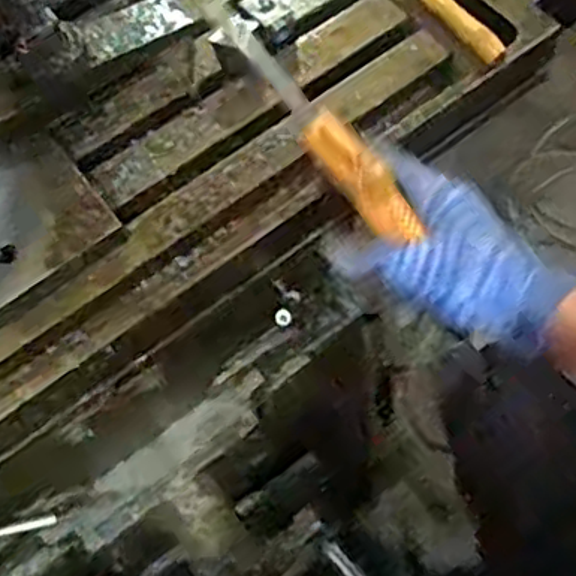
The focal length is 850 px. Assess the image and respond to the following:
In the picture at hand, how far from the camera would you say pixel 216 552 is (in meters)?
0.65

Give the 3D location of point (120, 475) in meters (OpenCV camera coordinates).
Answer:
(-0.122, 0.133, 0.638)

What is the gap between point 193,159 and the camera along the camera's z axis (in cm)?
55.6

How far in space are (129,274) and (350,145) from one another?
0.19m

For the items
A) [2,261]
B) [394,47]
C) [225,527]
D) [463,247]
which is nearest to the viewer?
[463,247]

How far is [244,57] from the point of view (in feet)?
1.87

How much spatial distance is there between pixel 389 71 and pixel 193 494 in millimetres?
339

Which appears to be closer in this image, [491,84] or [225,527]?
[491,84]

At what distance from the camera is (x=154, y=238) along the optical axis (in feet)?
1.75

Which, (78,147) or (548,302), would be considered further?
(78,147)

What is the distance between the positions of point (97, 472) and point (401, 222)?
32.8 centimetres

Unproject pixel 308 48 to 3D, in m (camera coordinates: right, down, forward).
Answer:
(0.015, -0.170, 0.588)

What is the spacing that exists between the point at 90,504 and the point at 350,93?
13.76 inches

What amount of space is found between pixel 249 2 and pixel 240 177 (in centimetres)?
13.2

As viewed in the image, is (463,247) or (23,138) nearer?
(463,247)

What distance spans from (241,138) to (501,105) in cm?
18.4

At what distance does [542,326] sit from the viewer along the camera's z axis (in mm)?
447

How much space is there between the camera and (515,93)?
1.914 ft

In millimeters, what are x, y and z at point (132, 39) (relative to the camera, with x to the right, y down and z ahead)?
(-103, -163, 543)

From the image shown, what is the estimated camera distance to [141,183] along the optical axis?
0.55 meters

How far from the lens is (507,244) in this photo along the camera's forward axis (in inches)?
18.10

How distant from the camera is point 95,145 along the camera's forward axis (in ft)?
1.84

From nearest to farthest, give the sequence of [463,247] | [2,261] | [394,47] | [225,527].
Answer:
[463,247]
[2,261]
[394,47]
[225,527]
